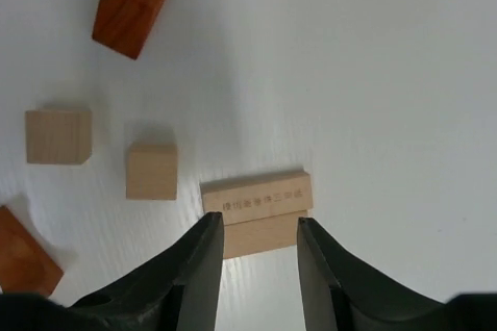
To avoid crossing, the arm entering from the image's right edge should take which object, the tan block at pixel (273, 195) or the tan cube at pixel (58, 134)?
the tan block
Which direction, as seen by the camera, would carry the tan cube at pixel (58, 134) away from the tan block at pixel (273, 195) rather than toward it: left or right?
left
